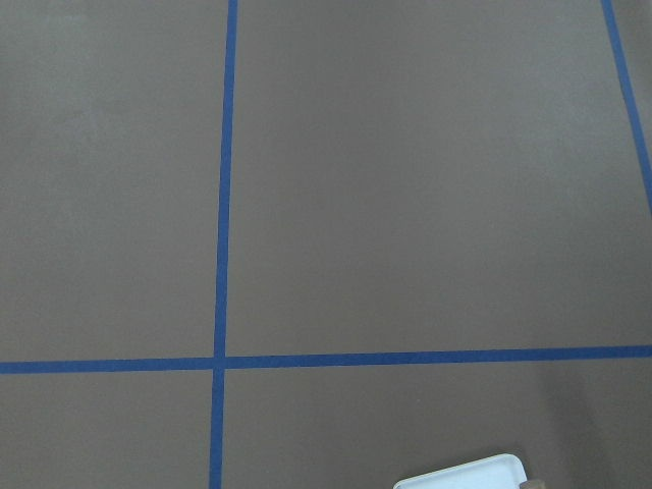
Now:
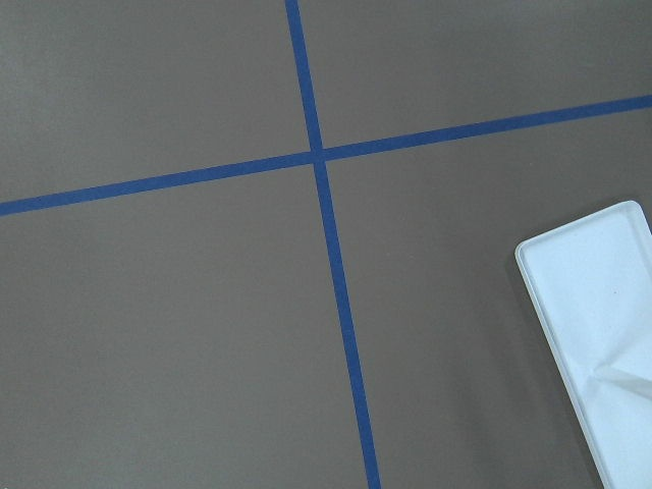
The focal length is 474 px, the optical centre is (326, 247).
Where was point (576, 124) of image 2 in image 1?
[466, 367]
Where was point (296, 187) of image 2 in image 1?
[193, 390]
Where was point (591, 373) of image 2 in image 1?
out of view
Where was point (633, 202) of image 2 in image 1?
[514, 456]
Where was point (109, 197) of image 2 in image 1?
[24, 373]
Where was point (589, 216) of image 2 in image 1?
[470, 464]
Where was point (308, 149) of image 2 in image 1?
[211, 355]
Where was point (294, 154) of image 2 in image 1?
[198, 358]
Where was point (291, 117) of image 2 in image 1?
[203, 323]
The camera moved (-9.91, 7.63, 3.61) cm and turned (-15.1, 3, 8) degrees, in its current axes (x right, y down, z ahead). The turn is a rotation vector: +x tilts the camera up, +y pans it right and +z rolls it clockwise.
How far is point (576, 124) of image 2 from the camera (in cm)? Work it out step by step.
Same point in image 1: (466, 367)
Lens distortion: small
Without the rotation = (466, 367) rotated by (15.1, -3, -8) degrees = (442, 221)
Disparity in x = 442 - 576 = -134 px
Pixels from centre = 442 - 326 = 116 px
Depth = (focal length × move right - pixels from centre × move ahead) / disparity = (474 × (-9.91) - 116 × 3.61) / (-134) = (-4697.34 - 418.76) / (-134) = -5116.1 / (-134) = 38.2 cm
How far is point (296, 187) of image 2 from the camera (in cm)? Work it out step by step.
Same point in image 1: (193, 390)
Lens distortion: small
Without the rotation = (193, 390) rotated by (15.1, -3, -8) degrees = (185, 280)
Disparity in x = 185 - 296 = -111 px
Pixels from centre = 185 - 326 = -141 px
Depth = (focal length × move right - pixels from centre × move ahead) / disparity = (474 × (-9.91) - (-141) × 3.61) / (-111) = (-4697.34 - (-509.01)) / (-111) = -4188.33 / (-111) = 37.7 cm
